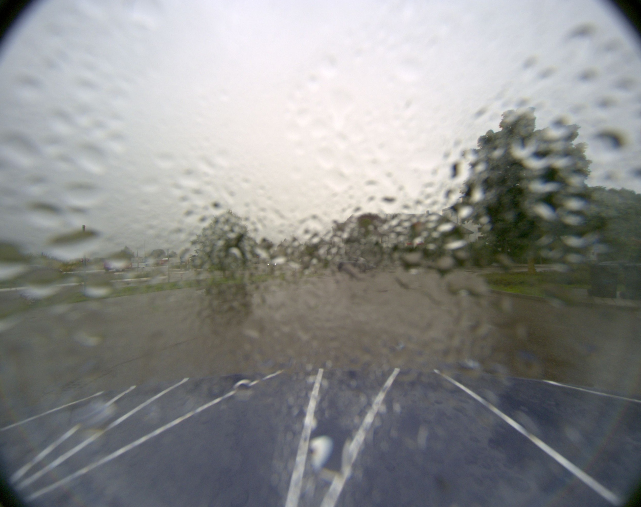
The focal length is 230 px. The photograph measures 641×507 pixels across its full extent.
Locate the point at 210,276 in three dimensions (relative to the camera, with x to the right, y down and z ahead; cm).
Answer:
(-1300, 234, 2624)

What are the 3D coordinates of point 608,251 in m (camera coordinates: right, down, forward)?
(36.13, -0.51, 28.38)

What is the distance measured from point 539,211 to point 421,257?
24.2m

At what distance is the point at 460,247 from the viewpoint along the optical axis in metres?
30.2

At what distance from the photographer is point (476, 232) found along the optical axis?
70.3m

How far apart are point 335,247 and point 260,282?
36.7 m

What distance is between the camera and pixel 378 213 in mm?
58318

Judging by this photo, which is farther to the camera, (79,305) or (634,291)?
(79,305)

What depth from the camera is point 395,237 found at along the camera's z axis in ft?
181

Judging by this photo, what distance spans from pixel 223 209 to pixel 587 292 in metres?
20.7

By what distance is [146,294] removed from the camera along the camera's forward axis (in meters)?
10.3

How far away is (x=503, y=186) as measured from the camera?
910 centimetres

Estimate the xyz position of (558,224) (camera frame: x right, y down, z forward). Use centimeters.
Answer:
(889, -116, 845)

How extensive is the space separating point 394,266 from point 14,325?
3191 cm

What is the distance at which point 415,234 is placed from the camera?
55.2 metres

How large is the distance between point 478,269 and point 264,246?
61488 mm

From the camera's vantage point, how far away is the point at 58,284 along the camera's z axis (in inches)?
779

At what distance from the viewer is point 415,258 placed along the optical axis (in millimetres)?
32047

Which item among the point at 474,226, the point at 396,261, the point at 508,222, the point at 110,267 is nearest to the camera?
the point at 508,222

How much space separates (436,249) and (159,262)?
268 feet

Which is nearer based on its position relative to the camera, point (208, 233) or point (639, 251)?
point (639, 251)

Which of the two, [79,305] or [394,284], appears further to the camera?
[394,284]

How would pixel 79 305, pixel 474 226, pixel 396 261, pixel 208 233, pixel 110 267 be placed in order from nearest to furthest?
pixel 79 305 → pixel 474 226 → pixel 208 233 → pixel 396 261 → pixel 110 267
